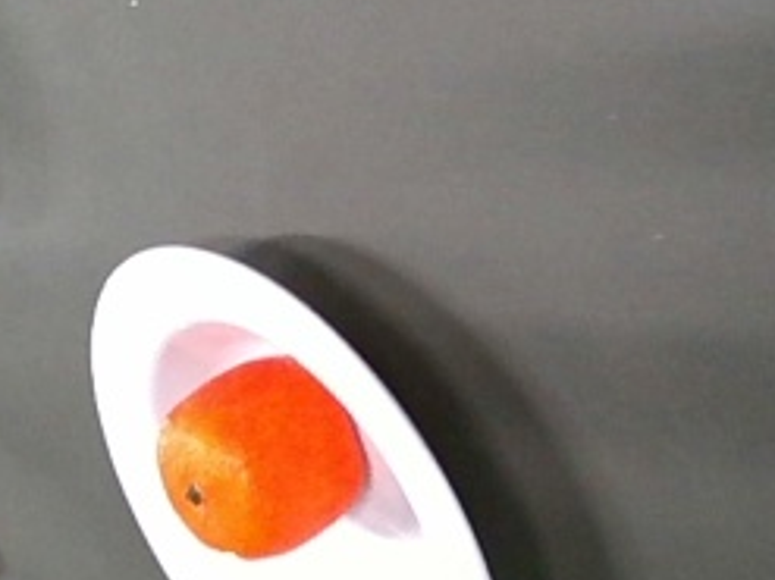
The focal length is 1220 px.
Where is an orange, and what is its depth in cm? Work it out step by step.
Pixel: (261, 449)
Edges: (205, 388), (316, 536)
Apparent size = √((316 − 205)² + (536 − 388)²) = 185 px
Actual size ≈ 6.3 cm
Depth = focal length × actual size ÷ apparent size = 1220 × 6.3 ÷ 185 = 41.5 cm
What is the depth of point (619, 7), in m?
0.295
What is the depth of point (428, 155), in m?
0.362
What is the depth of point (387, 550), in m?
0.436
